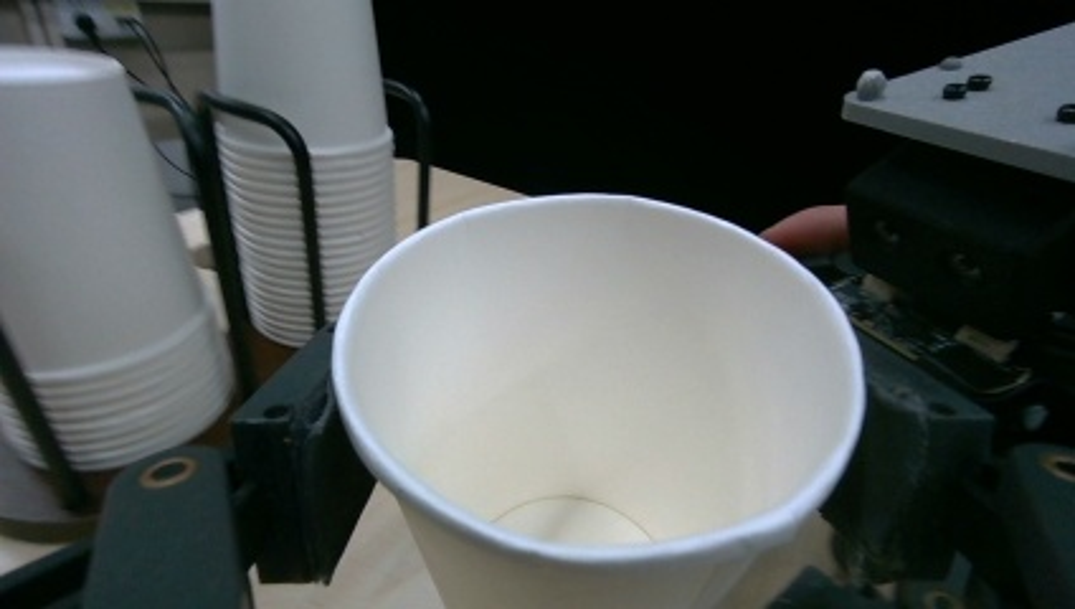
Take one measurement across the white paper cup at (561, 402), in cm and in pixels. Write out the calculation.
Actual span ~ 6.0 cm
Edges: (338, 402), (863, 402)
Apparent span = 863 - 338 = 525 px
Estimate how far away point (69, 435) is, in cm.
18.5
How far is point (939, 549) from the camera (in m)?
0.065
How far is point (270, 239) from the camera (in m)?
0.240
